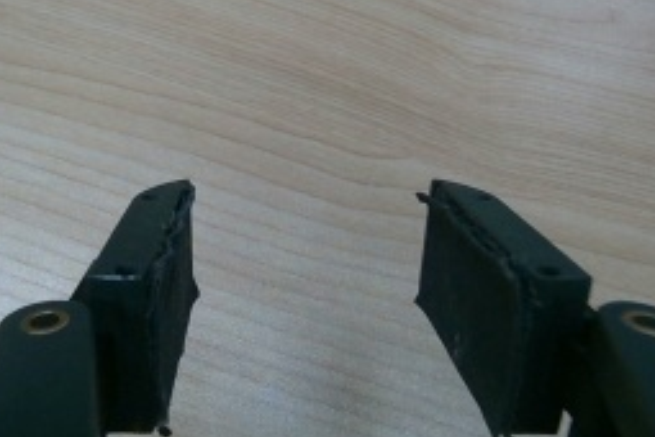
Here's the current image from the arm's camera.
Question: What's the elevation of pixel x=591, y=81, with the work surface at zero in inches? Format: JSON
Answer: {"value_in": 0.0}

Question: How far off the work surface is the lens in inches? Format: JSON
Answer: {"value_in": 5.5}

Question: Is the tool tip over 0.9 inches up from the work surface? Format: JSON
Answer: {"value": true}

